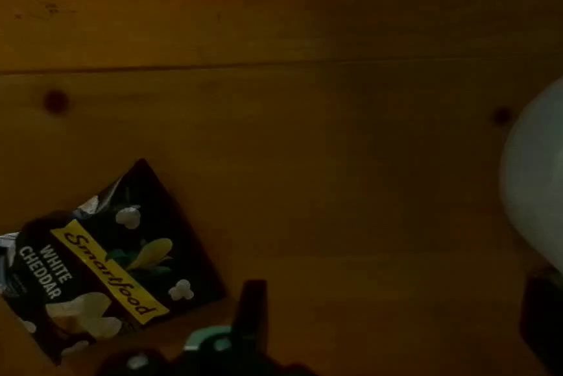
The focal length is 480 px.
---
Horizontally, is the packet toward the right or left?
left
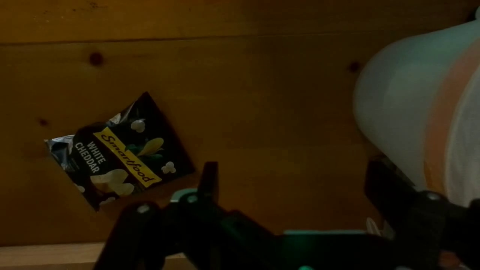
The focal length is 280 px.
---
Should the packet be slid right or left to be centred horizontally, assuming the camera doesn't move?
right
